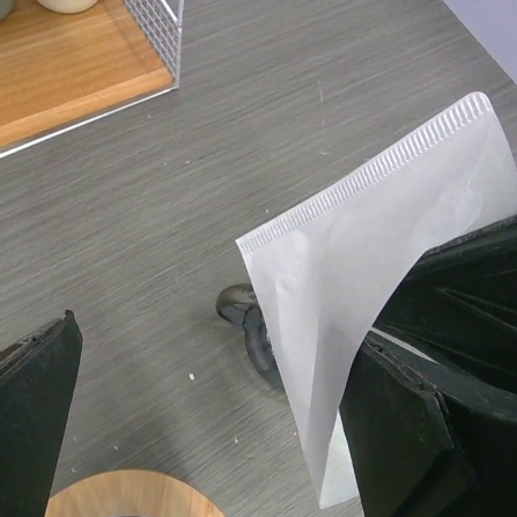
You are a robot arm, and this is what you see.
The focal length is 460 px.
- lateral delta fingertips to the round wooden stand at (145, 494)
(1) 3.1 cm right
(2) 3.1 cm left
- (2)
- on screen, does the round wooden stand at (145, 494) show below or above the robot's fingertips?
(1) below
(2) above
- (1)
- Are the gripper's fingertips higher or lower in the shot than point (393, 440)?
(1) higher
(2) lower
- (1)
